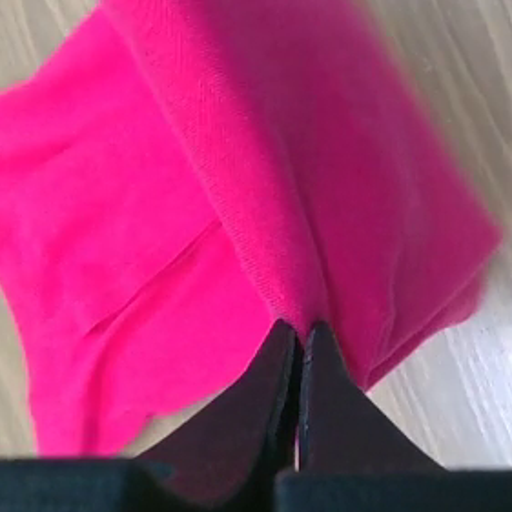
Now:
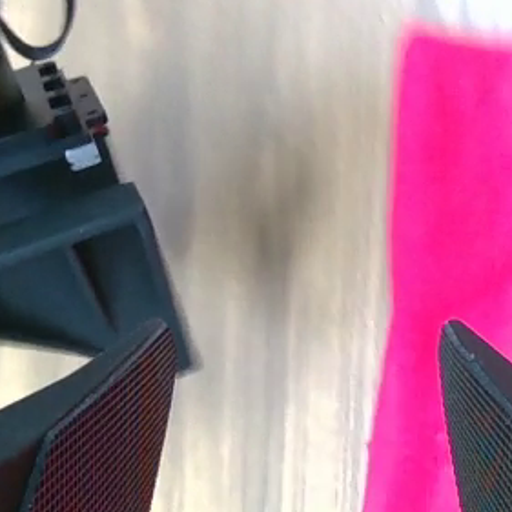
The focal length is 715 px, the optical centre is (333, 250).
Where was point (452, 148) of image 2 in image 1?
[81, 88]
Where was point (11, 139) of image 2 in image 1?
moved
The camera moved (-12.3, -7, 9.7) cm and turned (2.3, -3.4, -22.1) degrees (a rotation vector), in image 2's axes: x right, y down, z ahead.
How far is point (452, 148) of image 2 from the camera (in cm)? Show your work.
Match in image 1: (81, 88)
Lens distortion: small
With the camera's turn undone = (81, 88) rotated by (-2.3, 3.4, 22.1) degrees = (200, 47)
Parallax in x = 200 - 452 = -252 px
Pixels from centre = 200 - 333 = -133 px
Depth = (focal length · move right - pixels from centre · move ahead) / parallax = (715 · (-12.3) - (-133) · 9.7) / (-252) = (-8794.5 - (-1290.1)) / (-252) = -7504.4 / (-252) = 29.8 cm
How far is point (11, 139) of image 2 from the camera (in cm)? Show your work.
Match in image 1: it moved, so can't triangulate
Depth ≈ 20.2 cm
